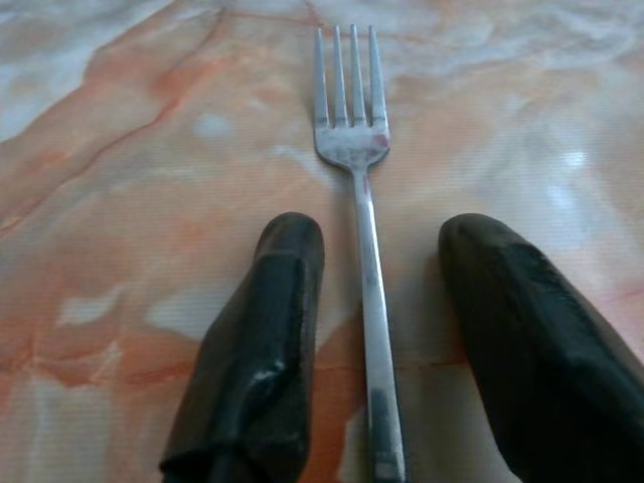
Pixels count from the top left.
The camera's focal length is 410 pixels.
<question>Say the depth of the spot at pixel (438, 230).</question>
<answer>roughly 10.9 cm</answer>
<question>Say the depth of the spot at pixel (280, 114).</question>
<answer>roughly 14.0 cm</answer>
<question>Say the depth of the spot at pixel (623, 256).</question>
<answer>roughly 10.4 cm</answer>
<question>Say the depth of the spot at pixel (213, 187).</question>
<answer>roughly 12.2 cm</answer>
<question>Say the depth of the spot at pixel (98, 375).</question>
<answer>roughly 9.1 cm</answer>
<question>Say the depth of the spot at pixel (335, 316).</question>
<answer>roughly 9.5 cm</answer>
